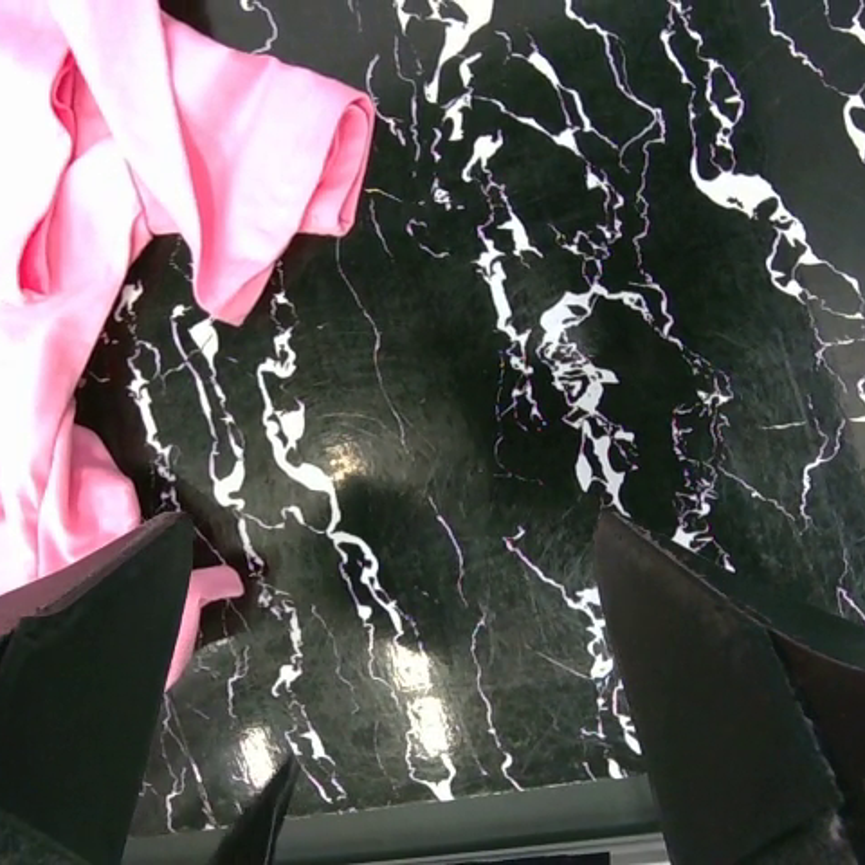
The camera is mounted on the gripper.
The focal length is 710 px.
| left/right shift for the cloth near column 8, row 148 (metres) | left 0.190 |
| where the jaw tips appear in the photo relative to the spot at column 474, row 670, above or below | above |
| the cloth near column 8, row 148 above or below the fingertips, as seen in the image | above |
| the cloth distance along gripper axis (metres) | 0.252 |
